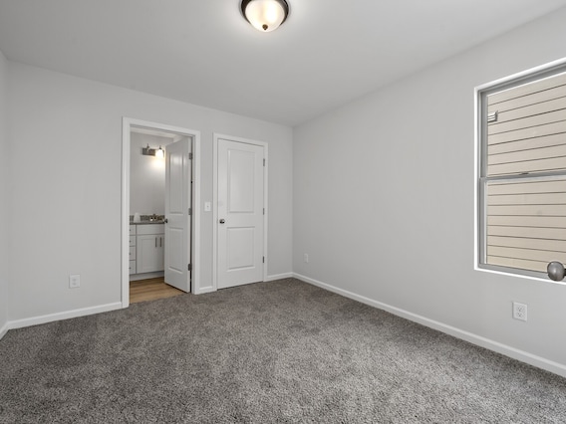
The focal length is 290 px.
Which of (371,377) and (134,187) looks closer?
(371,377)

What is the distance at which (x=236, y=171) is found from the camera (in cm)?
419

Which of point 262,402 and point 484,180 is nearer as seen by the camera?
point 262,402

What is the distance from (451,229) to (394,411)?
1609mm

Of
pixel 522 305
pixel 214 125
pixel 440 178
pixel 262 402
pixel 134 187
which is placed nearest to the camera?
pixel 262 402

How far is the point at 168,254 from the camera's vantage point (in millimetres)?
4337

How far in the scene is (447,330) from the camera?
2.57 metres

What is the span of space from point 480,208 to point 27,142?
13.6ft

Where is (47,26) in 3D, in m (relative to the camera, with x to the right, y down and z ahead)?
(-1.78, -1.41, 2.23)

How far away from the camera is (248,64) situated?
109 inches

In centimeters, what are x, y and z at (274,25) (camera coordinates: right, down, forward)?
(-6, -133, 207)

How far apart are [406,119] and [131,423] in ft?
10.6

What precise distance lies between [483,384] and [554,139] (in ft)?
5.73

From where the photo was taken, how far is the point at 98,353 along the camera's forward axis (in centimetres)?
223

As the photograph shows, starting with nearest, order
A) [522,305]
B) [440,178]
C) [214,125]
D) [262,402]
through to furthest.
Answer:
1. [262,402]
2. [522,305]
3. [440,178]
4. [214,125]

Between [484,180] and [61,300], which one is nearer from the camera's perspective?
[484,180]

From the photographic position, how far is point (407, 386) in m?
1.81

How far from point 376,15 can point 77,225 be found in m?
3.32

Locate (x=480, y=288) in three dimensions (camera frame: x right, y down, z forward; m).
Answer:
(1.61, 0.62, 2.35)

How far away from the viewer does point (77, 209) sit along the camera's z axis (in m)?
3.02

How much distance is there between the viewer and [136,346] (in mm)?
2349

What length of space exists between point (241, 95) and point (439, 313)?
3.13 metres

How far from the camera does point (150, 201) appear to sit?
210 inches
